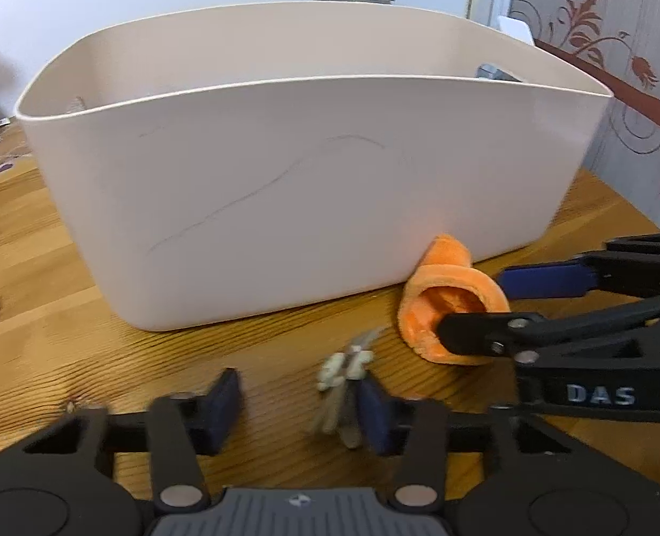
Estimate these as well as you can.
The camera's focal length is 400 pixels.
Query: From this vantage point, how far off is the point at column 501, row 394, in cm?
Result: about 17.0 cm
Query: Assess if the point at column 107, row 228 is at a larger distance from the camera than the point at column 41, row 363. Write 1 for yes and 0 for no.
Result: 0
Query: For this image, determine the depth of the point at column 50, row 496. I need it in cm.
Result: about 4.7 cm
